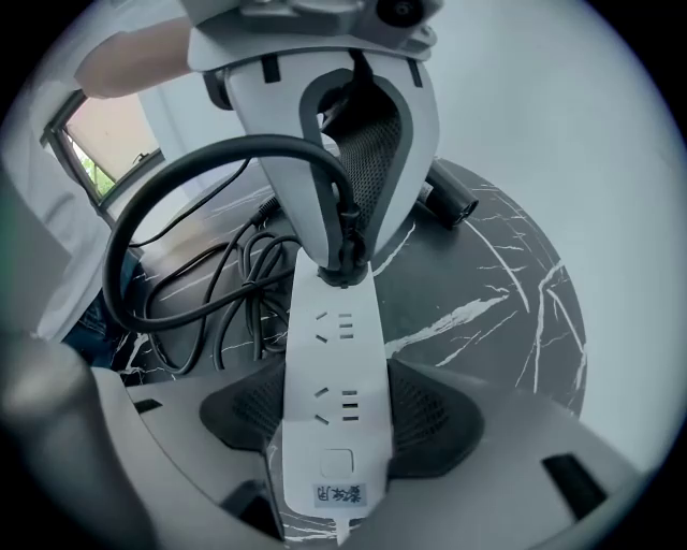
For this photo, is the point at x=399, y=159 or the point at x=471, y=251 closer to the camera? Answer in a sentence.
Looking at the point at x=399, y=159 and the point at x=471, y=251, what sits nearer the lens is the point at x=399, y=159.
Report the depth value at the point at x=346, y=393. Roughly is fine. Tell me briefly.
The point at x=346, y=393 sits 7 cm from the camera.
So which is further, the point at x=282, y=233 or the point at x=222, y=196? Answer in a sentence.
Of the point at x=282, y=233 and the point at x=222, y=196, the one sitting further away is the point at x=222, y=196.
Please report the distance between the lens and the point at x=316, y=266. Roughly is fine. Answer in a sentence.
The z-distance from the camera to the point at x=316, y=266 is 11 cm.
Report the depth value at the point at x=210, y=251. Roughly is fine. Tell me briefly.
The depth of the point at x=210, y=251 is 17 cm.
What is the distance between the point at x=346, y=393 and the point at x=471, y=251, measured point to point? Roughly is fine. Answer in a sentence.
distance from the point at x=346, y=393 to the point at x=471, y=251 is roughly 19 cm
